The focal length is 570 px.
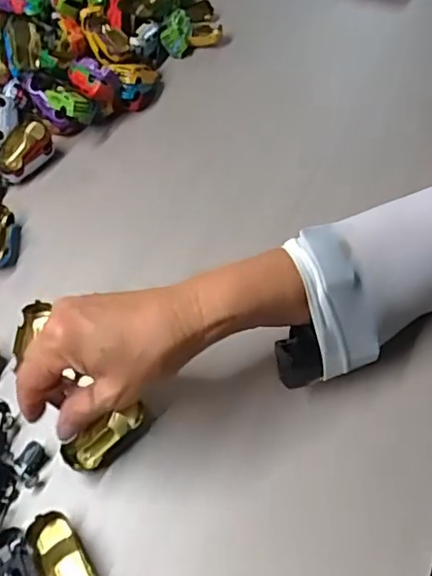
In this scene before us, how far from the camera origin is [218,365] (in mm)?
442

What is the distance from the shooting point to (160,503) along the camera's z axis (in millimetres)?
408

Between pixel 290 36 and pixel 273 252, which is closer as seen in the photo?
pixel 273 252

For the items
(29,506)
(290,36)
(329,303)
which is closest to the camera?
(329,303)

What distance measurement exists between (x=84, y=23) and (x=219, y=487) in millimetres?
528

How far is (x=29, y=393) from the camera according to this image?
37.3 cm

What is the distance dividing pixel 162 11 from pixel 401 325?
50.7 cm

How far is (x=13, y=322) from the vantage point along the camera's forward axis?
48.9 centimetres

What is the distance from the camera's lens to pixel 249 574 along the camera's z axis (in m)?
0.384

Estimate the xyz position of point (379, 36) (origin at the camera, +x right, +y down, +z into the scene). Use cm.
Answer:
(21.0, -32.2, 69.8)

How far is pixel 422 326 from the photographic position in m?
0.428

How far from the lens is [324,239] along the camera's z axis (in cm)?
38.6

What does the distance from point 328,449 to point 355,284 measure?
12.6 centimetres

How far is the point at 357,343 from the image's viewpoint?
0.399m

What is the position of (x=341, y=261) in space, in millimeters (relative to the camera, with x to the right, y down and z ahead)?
(85, -18, 376)

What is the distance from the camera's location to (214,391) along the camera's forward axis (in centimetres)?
44.0

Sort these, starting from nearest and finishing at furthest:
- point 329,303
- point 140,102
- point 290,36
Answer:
point 329,303 → point 140,102 → point 290,36

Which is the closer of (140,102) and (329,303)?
(329,303)

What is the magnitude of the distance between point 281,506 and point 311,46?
574 millimetres

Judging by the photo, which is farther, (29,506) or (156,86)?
(156,86)

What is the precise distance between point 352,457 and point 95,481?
185mm

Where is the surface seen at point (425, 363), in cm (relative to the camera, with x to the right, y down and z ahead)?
(15.7, 5.6, 41.5)

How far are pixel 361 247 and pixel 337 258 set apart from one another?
1.9 cm
